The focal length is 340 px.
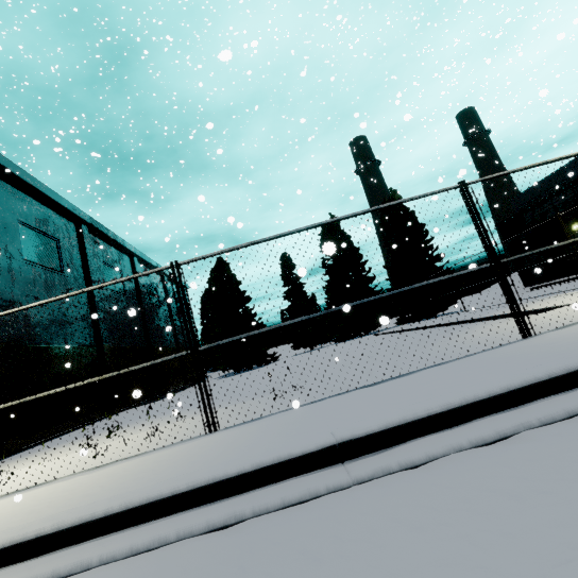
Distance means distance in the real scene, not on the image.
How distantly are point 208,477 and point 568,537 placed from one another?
2.69m

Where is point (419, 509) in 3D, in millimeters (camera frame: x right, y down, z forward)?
(856, 1457, 2333)

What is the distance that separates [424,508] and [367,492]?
1.76 ft

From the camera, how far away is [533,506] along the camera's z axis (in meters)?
2.05

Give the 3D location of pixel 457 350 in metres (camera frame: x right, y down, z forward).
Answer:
(3.34, 1.21, 6.95)

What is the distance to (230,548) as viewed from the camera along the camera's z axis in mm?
2496

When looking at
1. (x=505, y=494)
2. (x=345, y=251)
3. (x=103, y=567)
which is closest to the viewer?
(x=505, y=494)

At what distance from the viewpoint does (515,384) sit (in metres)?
3.50

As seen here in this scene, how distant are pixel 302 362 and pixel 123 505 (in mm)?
17550

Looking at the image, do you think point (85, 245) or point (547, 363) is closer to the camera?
point (547, 363)

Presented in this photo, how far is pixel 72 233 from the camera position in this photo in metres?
25.9

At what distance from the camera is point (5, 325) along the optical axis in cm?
1629

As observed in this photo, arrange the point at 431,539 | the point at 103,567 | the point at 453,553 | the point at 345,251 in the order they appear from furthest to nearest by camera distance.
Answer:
the point at 345,251, the point at 103,567, the point at 431,539, the point at 453,553

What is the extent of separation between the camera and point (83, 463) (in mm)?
6296

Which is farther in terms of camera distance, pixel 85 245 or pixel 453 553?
pixel 85 245

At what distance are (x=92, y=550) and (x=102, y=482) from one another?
5.58 feet

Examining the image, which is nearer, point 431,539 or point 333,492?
point 431,539

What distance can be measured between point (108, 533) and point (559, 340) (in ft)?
19.8

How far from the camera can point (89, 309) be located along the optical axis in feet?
83.6

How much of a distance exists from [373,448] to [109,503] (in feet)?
8.52

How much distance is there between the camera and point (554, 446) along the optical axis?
8.71 ft

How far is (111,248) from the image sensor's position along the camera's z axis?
32.4m

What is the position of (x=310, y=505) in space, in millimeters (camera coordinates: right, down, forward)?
(169, 1740, 2807)
